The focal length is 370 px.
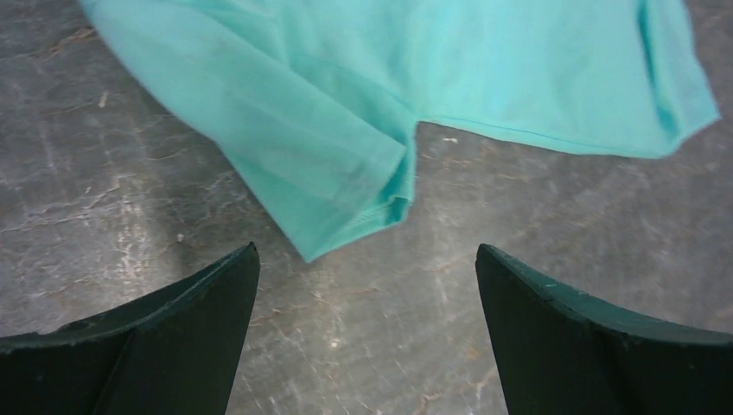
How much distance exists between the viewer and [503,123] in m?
0.26

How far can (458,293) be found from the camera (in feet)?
0.85

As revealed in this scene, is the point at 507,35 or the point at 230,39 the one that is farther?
the point at 507,35

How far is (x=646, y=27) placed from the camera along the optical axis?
0.948ft

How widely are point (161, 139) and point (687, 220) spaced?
463 mm

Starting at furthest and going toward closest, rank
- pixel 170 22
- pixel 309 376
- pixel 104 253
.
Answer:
pixel 309 376 → pixel 104 253 → pixel 170 22

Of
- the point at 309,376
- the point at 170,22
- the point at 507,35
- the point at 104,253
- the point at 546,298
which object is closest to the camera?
the point at 546,298

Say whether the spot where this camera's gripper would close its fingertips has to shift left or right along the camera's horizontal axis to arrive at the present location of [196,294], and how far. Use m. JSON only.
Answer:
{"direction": "left", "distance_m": 0.043}

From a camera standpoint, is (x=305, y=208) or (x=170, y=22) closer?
(x=170, y=22)

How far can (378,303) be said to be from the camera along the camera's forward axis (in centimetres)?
23.4

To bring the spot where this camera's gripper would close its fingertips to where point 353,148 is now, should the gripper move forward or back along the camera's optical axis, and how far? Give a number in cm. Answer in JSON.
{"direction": "forward", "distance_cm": 4.6}

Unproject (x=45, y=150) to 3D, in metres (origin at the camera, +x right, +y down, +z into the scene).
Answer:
(-0.145, -0.026, 0.163)

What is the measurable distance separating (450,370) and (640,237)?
0.23 m

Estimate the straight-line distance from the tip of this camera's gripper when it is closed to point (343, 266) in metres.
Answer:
0.08

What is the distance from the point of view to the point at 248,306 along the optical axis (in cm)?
13.6

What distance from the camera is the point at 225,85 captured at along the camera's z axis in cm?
16.3

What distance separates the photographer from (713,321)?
400 mm

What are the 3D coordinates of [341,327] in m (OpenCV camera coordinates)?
(-0.019, 0.071, 0.225)

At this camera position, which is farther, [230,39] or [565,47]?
[565,47]

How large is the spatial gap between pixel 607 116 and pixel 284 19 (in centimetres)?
24.9

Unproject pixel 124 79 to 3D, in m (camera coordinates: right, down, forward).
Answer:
(-0.116, -0.061, 0.174)

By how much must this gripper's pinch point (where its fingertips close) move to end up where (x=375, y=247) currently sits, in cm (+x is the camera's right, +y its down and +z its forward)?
(0.4, 0.6, 8.2)

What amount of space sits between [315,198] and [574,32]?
0.23m

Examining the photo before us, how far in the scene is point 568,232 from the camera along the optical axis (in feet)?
0.99

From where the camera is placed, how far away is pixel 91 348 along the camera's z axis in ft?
0.20

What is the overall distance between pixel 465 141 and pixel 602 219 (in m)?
0.16
